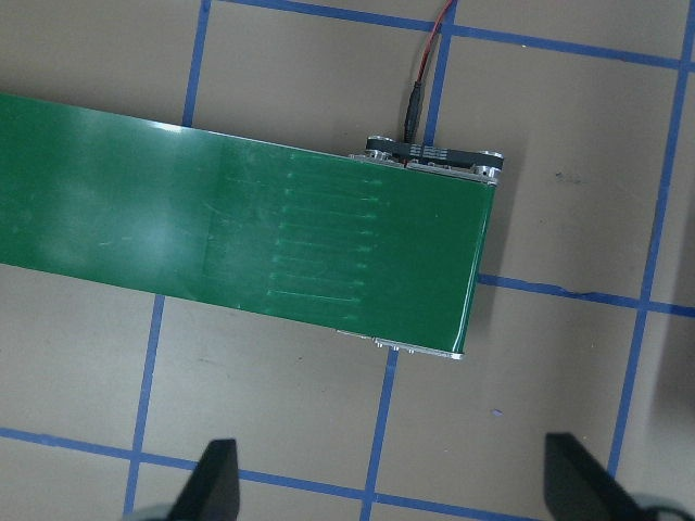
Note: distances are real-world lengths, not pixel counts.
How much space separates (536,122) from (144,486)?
0.545 metres

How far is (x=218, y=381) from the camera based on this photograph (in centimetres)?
51.4

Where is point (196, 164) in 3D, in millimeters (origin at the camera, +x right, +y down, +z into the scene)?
(-136, -83, 438)

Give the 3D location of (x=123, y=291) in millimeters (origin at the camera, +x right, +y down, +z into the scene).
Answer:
(-234, 32, 513)

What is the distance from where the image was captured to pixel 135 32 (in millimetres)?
500

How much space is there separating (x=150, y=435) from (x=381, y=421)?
0.240 metres

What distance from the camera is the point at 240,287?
0.442 meters

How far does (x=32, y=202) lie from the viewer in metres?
0.444

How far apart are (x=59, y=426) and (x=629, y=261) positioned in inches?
23.84

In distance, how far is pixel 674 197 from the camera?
492mm

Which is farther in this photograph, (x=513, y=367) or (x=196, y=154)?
(x=513, y=367)

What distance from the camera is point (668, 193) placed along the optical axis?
0.492 metres

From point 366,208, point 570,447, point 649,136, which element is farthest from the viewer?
point 649,136

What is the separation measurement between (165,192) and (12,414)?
0.304 m

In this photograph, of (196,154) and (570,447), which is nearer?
(570,447)

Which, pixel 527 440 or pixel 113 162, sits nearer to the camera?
pixel 113 162

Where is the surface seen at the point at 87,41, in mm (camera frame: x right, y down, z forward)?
(-265, -219, 502)

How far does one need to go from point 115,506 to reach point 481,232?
46.6cm

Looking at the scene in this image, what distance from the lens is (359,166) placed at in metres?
0.432

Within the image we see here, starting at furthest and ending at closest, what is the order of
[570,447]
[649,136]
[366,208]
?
[649,136]
[366,208]
[570,447]

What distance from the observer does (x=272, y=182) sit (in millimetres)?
436

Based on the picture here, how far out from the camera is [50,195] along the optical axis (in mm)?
443
